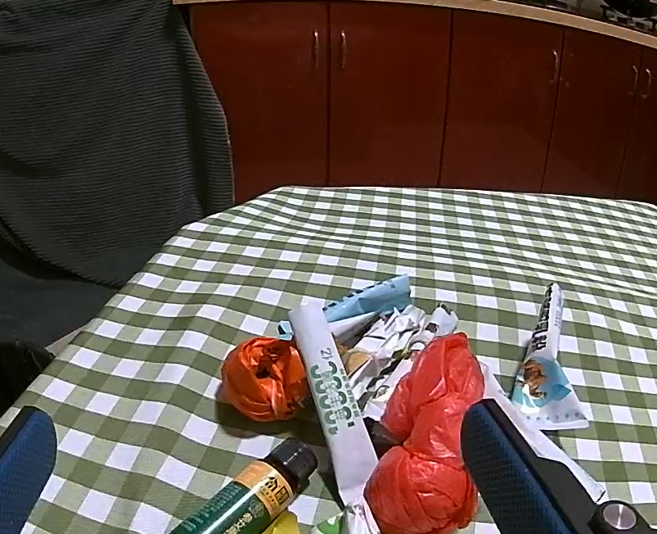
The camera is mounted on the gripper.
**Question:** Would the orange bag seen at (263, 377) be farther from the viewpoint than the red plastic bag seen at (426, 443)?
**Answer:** Yes

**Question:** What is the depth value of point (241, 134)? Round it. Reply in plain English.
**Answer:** 128cm, roughly.

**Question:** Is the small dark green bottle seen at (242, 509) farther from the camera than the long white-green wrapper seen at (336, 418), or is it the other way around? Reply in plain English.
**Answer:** That would be the long white-green wrapper.

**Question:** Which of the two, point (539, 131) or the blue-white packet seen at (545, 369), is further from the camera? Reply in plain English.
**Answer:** It would be point (539, 131).

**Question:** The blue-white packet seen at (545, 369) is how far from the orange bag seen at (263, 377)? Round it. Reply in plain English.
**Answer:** Straight line: 14cm.

